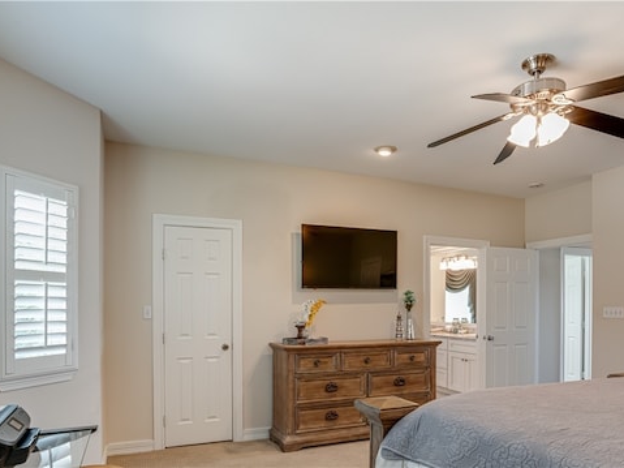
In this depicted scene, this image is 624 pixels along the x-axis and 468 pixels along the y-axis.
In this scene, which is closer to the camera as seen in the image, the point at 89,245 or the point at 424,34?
the point at 424,34

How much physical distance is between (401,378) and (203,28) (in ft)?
11.6

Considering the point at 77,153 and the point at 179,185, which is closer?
the point at 77,153

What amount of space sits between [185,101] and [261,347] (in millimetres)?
2353

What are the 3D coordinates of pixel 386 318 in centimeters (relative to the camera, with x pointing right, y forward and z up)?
(77, 524, -87)

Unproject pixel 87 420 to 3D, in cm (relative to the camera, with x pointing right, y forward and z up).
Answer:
(-136, 320, -113)

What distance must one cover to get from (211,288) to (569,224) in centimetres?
384

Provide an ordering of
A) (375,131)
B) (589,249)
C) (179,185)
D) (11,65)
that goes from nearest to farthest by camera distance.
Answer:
(11,65) < (375,131) < (179,185) < (589,249)

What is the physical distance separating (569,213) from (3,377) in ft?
17.3

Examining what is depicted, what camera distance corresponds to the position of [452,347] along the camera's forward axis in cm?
652

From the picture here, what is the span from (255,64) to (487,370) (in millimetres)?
4355

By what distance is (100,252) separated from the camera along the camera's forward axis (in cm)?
359

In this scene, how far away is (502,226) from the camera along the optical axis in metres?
6.00

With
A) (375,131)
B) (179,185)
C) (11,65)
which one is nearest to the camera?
(11,65)

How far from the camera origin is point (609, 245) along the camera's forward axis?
4653 mm

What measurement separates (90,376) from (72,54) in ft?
6.14

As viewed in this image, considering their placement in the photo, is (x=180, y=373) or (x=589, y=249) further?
(x=589, y=249)

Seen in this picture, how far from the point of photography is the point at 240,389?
180 inches

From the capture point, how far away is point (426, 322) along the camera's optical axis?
5431 mm

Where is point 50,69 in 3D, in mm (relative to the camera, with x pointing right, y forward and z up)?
(-1412, 2856, 887)

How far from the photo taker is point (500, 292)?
5700mm

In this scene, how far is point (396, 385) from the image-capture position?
4684 mm

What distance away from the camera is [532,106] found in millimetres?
2548
